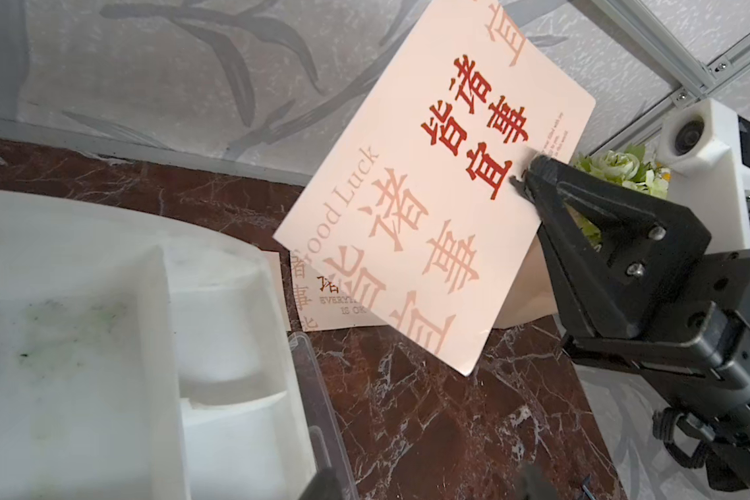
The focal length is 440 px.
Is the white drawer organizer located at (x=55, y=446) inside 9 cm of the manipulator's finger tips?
No
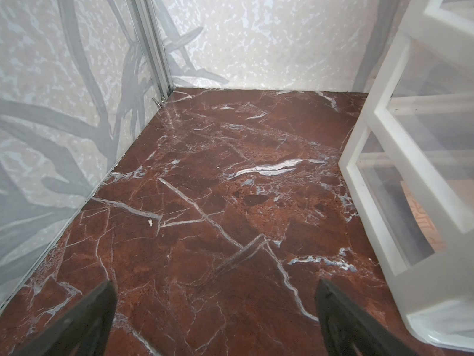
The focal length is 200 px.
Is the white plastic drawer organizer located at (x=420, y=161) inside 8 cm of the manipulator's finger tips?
No
